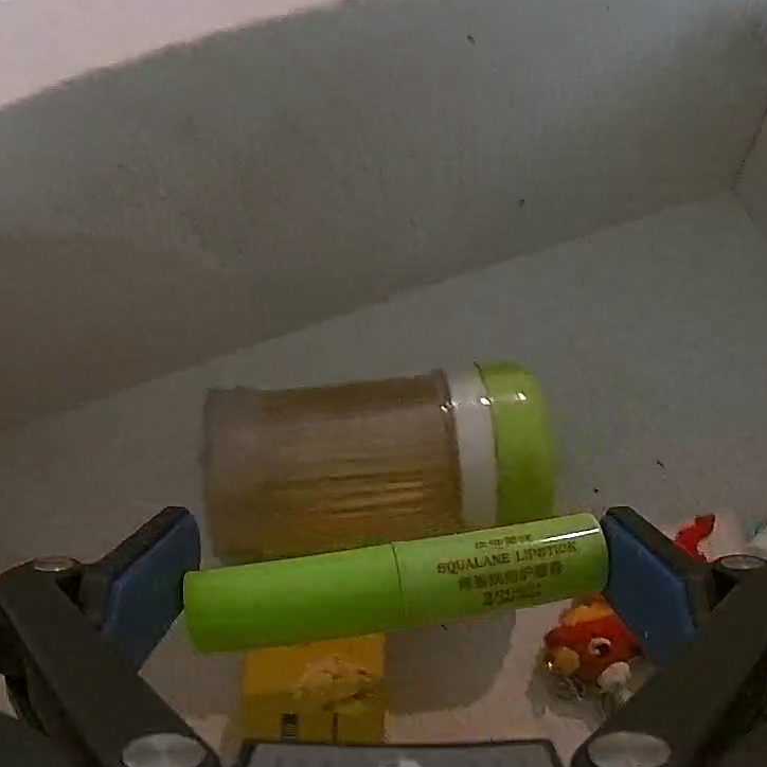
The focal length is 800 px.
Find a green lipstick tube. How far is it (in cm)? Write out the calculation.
Pixel: (396, 580)
Edge pixels: (389, 543), (402, 628)
Apparent span = √((402 - 389)² + (628 - 543)²) = 86 px
Physical span ≈ 1.5 cm
Depth = focal length × physical span / apparent span = 800 × 1.5 / 86 = 14.0 cm
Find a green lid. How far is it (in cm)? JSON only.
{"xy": [521, 445], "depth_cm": 17.5}
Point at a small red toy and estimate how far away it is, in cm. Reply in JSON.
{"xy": [592, 648], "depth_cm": 18.0}
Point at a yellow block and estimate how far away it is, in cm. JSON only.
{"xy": [317, 691], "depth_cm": 15.8}
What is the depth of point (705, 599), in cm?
10.2
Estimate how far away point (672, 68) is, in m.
0.204
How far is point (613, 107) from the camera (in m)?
0.210
